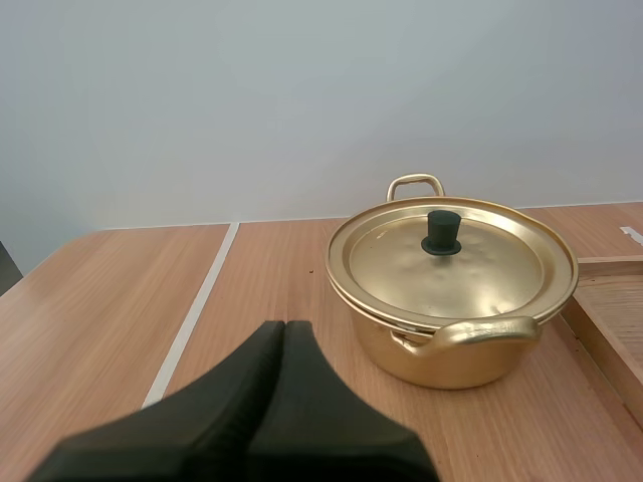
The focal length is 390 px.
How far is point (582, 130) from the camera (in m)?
0.433
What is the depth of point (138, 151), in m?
0.463
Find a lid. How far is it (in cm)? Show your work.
Pixel: (427, 263)
Endpoints: (346, 223), (558, 310)
Size in the image = √((558 − 346)² + (310 − 223)²) = 229 px
Physical size ≈ 16.9 cm
Depth = focal length × physical size / size in the image = 390 × 16.9 / 229 = 28.8 cm
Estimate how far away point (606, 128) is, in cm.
43.2
